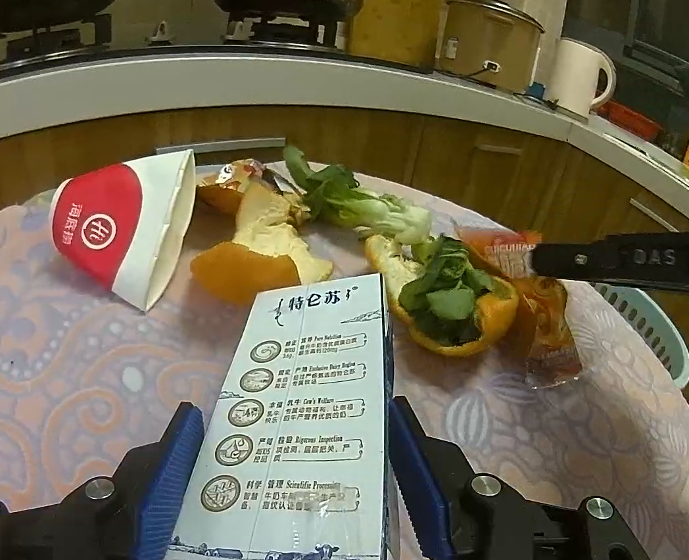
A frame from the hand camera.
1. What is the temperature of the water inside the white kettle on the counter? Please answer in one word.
Unknown
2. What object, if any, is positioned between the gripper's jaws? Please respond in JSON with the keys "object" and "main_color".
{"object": "carton", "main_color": "white"}
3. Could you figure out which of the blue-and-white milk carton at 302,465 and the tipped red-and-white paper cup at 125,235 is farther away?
The tipped red-and-white paper cup
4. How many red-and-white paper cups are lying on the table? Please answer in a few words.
One paper cup.
